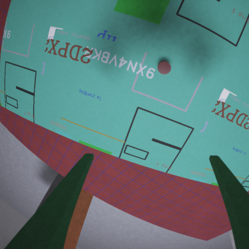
which is deeper the cap seen at column 164, row 67 or pixel column 70, row 159
Reply in plain English.
Answer: Pixel column 70, row 159 is the more distant one.
which is deeper pixel column 188, row 154 or pixel column 142, row 227
Reply in plain English.
Answer: Pixel column 142, row 227 is the more distant one.
which is deeper pixel column 77, row 130 or pixel column 40, row 155
Reply in plain English.
Answer: Pixel column 40, row 155 is the more distant one.
Tell me how far into the scene pixel column 169, row 186 sits, measured from the camera. Reply in plain English.
Answer: It's about 29.4 cm away.
I want to know how far pixel column 205, row 196 is from the camera. Reply in plain English.
Answer: Depth: 29.5 cm.
